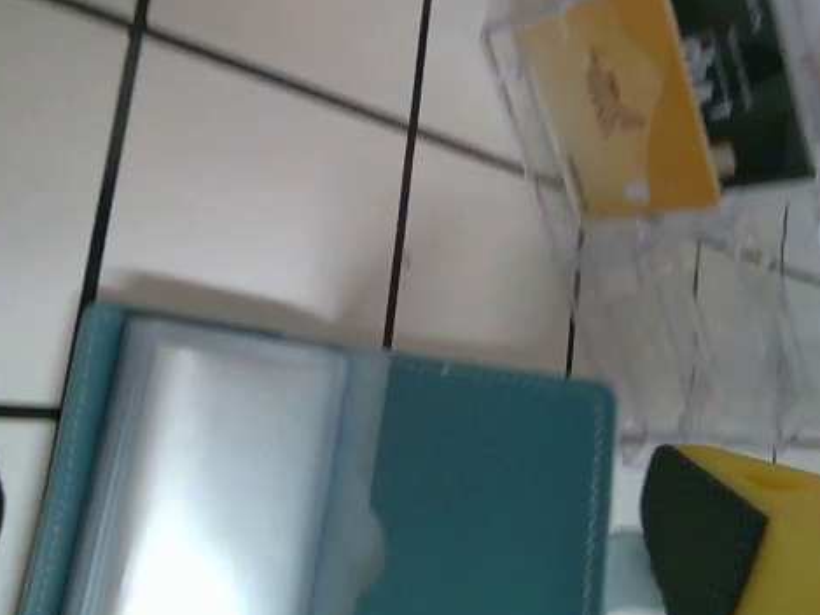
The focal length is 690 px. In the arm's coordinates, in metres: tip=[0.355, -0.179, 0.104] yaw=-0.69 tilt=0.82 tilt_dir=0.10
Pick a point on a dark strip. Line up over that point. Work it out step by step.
Dark strip: pixel (394, 294)
Going straight down, the gripper lands at: (92, 389)
Gap right in the picture ~ 0.101 m
Gap up in the picture ~ 0.022 m
Picture right, in the arm's axes = (cos(yaw), sin(yaw)) = (cos(-0.69), sin(-0.69)) = (0.771, -0.637)
Picture up, in the arm's axes = (-sin(yaw), cos(yaw)) = (0.637, 0.771)
Move = gap right * picture right + gap up * picture up = 0.101 * (0.771, -0.637) + 0.022 * (0.637, 0.771) = (0.092, -0.047) m
Goal = tip + move = (0.355, -0.179) + (0.092, -0.047) = (0.447, -0.226) m
Distance to move = sqrt(0.092**2 + (-0.047)**2) = 0.103 m
Lined up already (within 0.02 m)? 0.103 >= 0.02, so no
